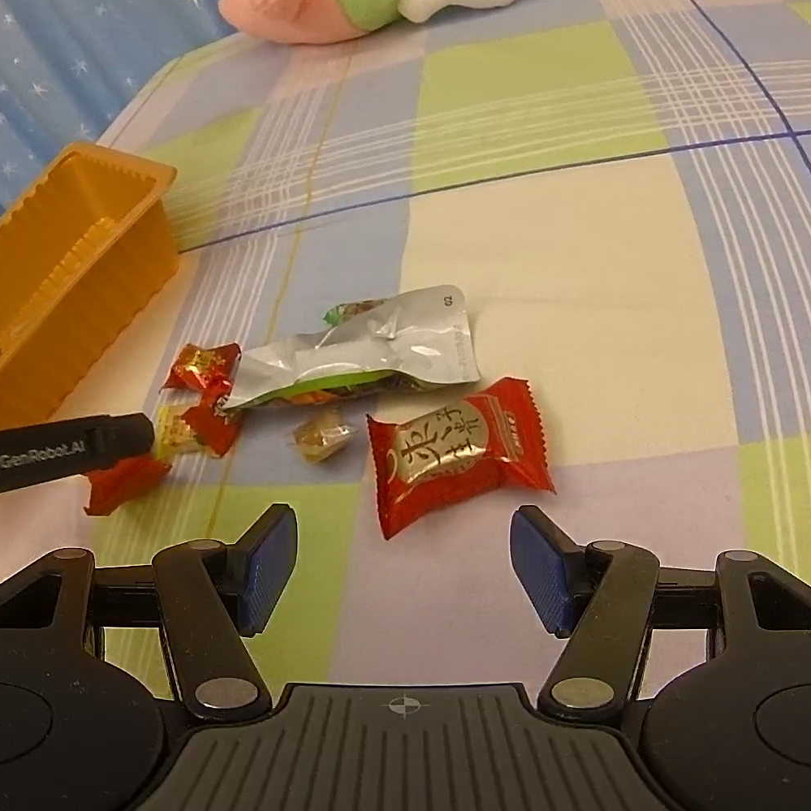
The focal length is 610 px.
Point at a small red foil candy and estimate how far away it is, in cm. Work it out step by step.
Position in the image: (484, 442)
Opposite edges: (377, 478), (542, 430)
Size in pixels = √((542 − 377)² + (478 − 430)²) = 172 px
Physical size ≈ 6.2 cm
Distance = focal length × physical size ÷ size in pixels = 610 × 6.2 ÷ 172 = 22.0 cm
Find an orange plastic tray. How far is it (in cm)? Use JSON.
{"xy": [87, 263], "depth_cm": 31.1}
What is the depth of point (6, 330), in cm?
44.3
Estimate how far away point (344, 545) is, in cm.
23.1
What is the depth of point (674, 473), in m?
0.200
